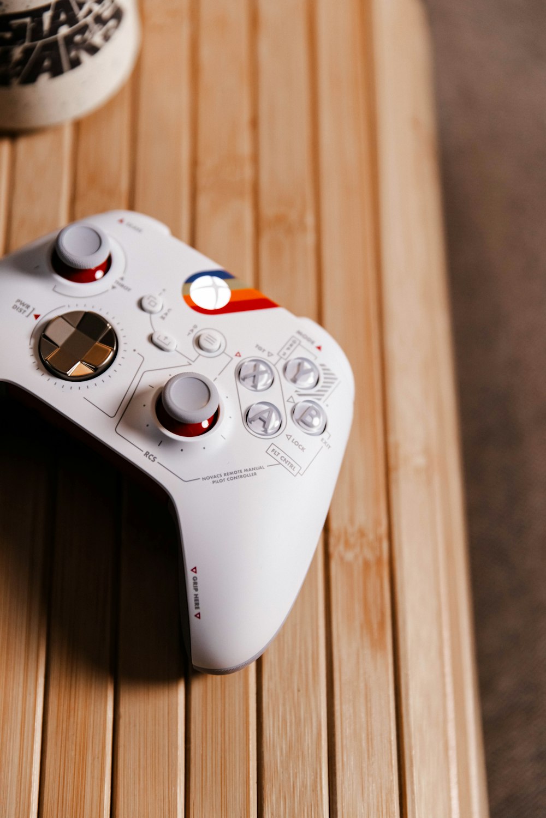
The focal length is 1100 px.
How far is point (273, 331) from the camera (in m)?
0.360
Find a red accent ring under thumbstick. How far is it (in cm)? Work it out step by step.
Location: (183, 426)
Edge pixels: (157, 416), (211, 428)
Span in pixels = √((211 - 157)² + (428 - 416)²) = 55 px
True span ≈ 1.7 cm
Depth = focal length · true span / span in pixels = 1100 · 1.7 / 55 = 34.0 cm
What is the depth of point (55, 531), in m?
0.365
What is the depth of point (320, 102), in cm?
44.0
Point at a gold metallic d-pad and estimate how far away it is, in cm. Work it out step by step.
Location: (78, 345)
Edge pixels: (39, 351), (116, 340)
Span in pixels = √((116 - 39)² + (351 - 340)²) = 78 px
True span ≈ 2.4 cm
Depth = focal length · true span / span in pixels = 1100 · 2.4 / 78 = 33.8 cm
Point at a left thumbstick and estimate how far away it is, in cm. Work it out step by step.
Location: (82, 253)
Edge pixels: (81, 283), (82, 223)
Span in pixels = √((82 - 81)² + (283 - 223)²) = 60 px
True span ≈ 1.9 cm
Depth = focal length · true span / span in pixels = 1100 · 1.9 / 60 = 34.8 cm
